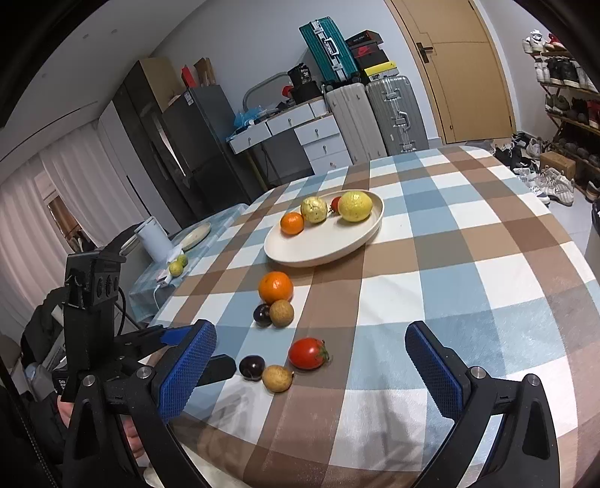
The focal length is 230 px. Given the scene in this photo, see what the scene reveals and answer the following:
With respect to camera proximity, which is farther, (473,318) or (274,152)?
(274,152)

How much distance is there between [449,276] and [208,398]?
29.3 centimetres

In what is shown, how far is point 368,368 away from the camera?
17.6cm

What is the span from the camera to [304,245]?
371 mm

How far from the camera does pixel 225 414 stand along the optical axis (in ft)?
0.598

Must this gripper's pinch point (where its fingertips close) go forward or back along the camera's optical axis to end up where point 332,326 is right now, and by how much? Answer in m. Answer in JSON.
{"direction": "forward", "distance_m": 0.099}

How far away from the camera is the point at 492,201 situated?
0.873ft

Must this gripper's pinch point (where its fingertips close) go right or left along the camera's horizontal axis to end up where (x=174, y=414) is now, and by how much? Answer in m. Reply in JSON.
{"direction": "left", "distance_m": 0.053}

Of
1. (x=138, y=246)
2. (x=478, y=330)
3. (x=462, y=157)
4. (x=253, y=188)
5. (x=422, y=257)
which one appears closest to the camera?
(x=478, y=330)

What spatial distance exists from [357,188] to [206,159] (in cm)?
228.2

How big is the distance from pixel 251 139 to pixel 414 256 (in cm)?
229.4

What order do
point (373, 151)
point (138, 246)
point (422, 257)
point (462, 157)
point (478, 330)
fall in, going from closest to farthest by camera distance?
point (478, 330), point (422, 257), point (462, 157), point (138, 246), point (373, 151)

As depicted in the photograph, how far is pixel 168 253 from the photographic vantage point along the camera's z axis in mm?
1054

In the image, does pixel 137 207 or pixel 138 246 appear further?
pixel 137 207

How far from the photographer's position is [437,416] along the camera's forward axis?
118mm

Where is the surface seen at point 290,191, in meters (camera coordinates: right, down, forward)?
(-0.059, -0.201, 0.659)

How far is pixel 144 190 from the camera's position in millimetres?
2600

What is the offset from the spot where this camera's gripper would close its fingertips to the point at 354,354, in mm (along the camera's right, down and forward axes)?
(39, 49, 63)

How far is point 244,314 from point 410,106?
1982mm

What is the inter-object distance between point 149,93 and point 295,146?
199.2 cm

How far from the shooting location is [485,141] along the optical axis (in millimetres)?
2047

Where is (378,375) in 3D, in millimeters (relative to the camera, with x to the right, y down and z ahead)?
(56, 95, 167)

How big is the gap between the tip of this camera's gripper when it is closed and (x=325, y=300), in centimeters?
13.3

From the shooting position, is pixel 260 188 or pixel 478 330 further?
pixel 260 188

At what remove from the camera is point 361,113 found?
1653 mm

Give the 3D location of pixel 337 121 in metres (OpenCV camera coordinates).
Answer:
(0.241, -1.232, 1.784)

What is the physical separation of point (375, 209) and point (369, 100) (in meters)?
1.783
